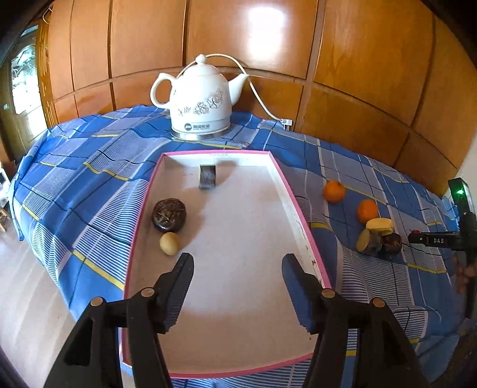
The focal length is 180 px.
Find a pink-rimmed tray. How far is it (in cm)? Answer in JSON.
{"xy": [301, 221], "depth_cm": 20.6}
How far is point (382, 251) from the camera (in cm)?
20.5
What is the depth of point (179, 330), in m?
0.135
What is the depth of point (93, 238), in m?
0.190
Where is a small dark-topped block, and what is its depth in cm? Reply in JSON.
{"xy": [207, 176], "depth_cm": 24.4}
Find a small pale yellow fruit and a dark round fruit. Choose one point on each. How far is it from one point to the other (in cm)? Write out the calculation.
Small pale yellow fruit: pixel (169, 244), depth ≈ 17.9 cm
Dark round fruit: pixel (169, 215), depth ≈ 20.0 cm
Offset in the image plane ≈ 2.9 cm
Depth offset = 20.0 - 17.9 = 2.1 cm
Straight-line distance = √(offset in the image plane² + depth offset²) = √(2.9² + 2.1²) = 3.6 cm
